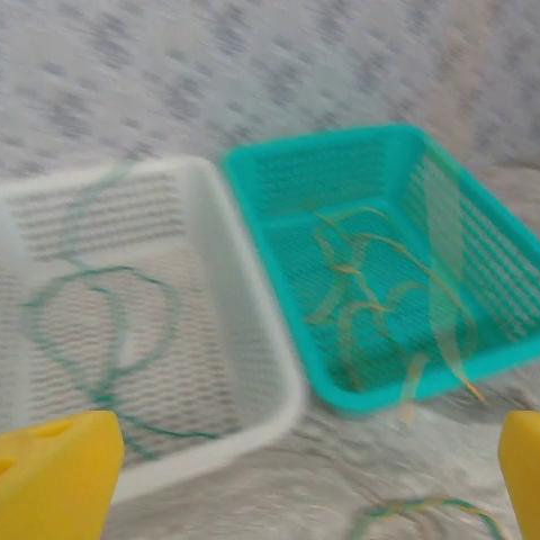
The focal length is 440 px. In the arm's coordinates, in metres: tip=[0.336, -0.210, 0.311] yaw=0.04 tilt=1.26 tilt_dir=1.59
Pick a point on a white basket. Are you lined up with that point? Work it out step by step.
White basket: at (226, 379)
Spot straight below the gripper: below the image
Error right in the image ≈ -0.064 m
Error up in the image ≈ 0.189 m
Image right, in the arm's axes = (cos(yaw), sin(yaw)) = (cos(0.04), sin(0.04)) = (0.999, 0.040)
Image up, in the arm's axes = (-sin(yaw), cos(yaw)) = (-0.040, 0.999)
Move = error right × image right + error up × image up = -0.064 × (0.999, 0.040) + 0.189 × (-0.040, 0.999) = (-0.071, 0.186) m
Target = tip + move = (0.336, -0.210) + (-0.071, 0.186) = (0.265, -0.024) m
Length of the move = √((-0.071)² + 0.186²) = 0.199 m
Lined up (within 0.02 m)? 0.199 ≥ 0.02, so no
